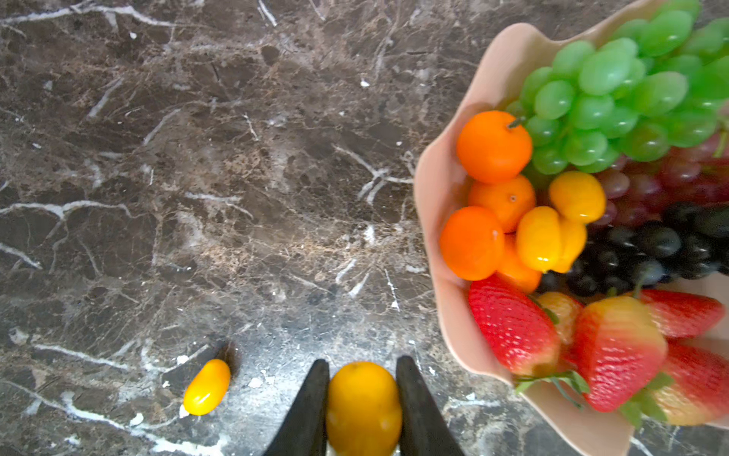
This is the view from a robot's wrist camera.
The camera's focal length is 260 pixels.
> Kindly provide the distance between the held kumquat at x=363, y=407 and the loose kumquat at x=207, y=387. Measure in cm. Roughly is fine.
18
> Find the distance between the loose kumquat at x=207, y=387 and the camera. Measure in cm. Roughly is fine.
19
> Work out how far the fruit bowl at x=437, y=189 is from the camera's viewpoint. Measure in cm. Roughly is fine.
16
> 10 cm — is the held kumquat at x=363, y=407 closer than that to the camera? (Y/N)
Y
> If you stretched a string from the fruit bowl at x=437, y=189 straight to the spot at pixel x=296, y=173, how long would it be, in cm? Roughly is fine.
12
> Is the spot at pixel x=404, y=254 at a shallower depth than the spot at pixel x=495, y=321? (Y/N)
N
